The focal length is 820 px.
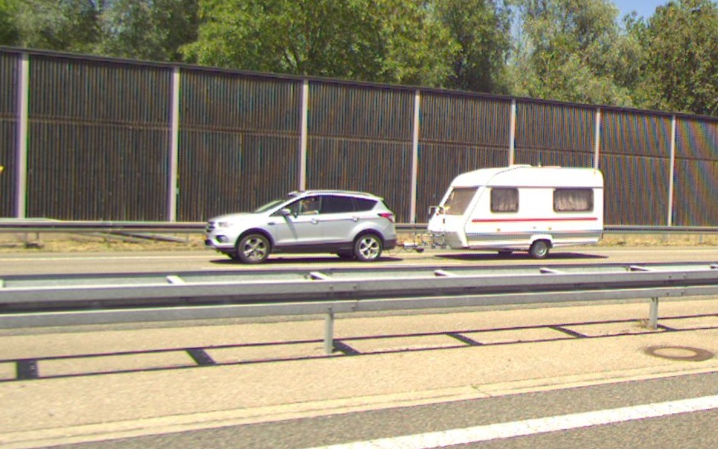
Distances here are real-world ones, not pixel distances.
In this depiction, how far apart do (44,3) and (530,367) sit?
116 feet

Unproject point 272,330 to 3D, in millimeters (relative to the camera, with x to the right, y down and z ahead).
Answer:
(-834, 1031, 8640)

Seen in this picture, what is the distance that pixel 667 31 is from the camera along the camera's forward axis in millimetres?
35692

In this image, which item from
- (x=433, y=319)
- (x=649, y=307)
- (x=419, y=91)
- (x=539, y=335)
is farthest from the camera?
(x=419, y=91)

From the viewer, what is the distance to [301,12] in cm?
3064

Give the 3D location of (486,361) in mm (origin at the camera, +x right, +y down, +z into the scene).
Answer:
(1134, 1171, 7205)

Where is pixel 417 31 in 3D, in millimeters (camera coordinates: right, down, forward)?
(2494, -7846, 34538)

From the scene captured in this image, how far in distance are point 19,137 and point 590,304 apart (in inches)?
789

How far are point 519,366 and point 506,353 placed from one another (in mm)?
551

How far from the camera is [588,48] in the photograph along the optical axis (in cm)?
4424

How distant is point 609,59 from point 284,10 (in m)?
23.4

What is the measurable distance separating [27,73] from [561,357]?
869 inches

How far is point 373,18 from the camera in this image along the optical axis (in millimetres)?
30791

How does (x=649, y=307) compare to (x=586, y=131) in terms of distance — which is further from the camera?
(x=586, y=131)

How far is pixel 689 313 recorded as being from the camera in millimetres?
9788

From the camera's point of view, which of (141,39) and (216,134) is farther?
(141,39)

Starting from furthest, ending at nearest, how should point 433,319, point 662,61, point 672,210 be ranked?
point 662,61
point 672,210
point 433,319

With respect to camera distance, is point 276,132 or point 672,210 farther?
point 672,210

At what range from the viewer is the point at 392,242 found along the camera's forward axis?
20.5 metres

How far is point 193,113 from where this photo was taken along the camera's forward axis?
2725cm

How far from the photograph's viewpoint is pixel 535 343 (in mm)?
8010

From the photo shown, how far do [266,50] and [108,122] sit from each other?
5939 millimetres

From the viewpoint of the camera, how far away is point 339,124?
28723 millimetres
